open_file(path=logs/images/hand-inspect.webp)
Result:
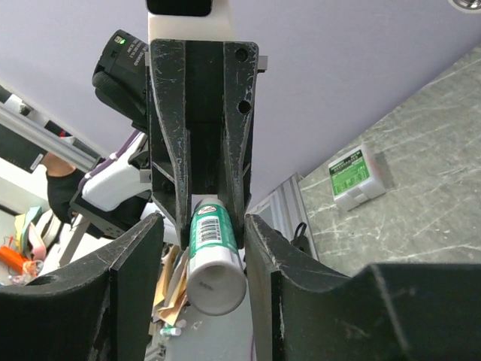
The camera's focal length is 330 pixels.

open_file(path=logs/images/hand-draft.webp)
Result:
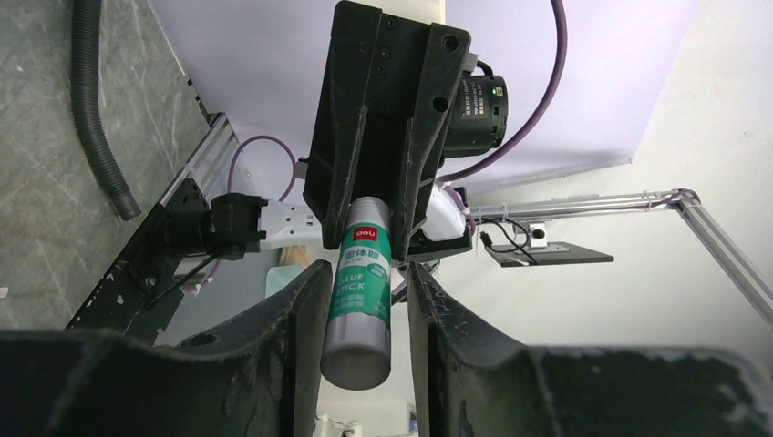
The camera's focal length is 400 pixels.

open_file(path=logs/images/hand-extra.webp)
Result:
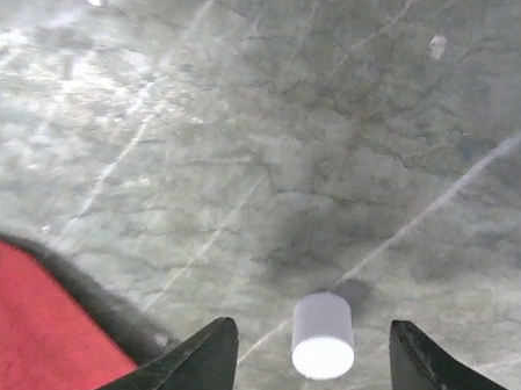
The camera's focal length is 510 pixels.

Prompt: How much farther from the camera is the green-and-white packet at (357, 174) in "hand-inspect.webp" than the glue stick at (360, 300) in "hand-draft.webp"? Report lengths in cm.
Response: 49.5

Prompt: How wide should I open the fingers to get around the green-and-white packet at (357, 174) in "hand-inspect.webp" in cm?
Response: 9.0

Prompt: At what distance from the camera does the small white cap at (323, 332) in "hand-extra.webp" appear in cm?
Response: 15.6

